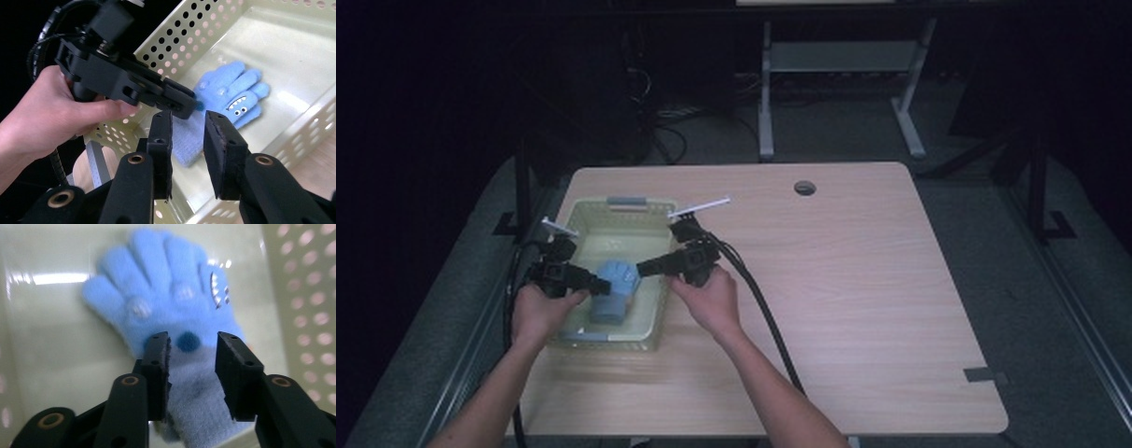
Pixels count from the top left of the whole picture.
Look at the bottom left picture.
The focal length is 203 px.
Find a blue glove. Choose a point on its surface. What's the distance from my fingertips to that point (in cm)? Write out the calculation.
Where the fingertips would meet: pixel (192, 349), depth ≈ 11.4 cm
Blue glove: pixel (174, 304), depth ≈ 12.0 cm
Forward = object depth - fingertip depth = 12.0 - 11.4 = 0.6 cm
Right of the fingertips ≈ -1.0 cm
Down from the fingertips ≈ -2.7 cm
Straight-line distance = sqrt(forward^2 + right^2 + down^2) = sqrt(0.6^2 + (-1.0)^2 + (-2.7)^2) = 2.9 cm
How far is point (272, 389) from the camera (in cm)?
6.3
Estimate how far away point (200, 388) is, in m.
0.113
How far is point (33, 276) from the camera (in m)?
0.115
